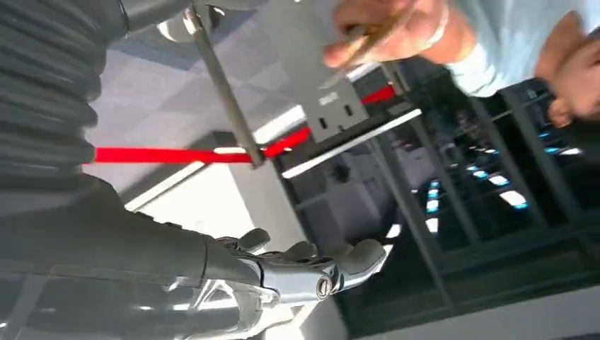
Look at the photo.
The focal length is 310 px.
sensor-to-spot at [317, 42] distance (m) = 1.218
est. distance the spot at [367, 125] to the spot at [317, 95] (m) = 0.232
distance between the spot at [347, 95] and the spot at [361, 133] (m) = 0.161
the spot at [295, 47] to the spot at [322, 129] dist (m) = 0.376
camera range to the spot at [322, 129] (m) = 1.131
